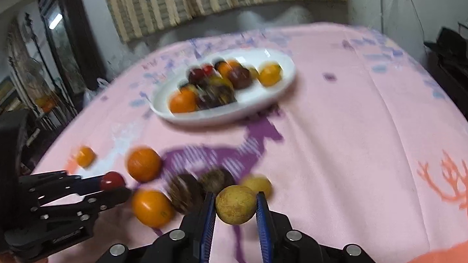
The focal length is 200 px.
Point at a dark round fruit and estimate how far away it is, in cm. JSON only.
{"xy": [239, 76], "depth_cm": 30.1}
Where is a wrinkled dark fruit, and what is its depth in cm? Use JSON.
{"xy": [185, 190], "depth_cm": 16.3}
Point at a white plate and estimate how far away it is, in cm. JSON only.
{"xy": [264, 97], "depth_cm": 24.0}
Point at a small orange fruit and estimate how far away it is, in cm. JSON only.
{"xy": [153, 208], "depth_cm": 16.2}
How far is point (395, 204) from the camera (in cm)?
12.7
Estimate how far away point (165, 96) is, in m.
0.355
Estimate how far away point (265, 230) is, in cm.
8.1
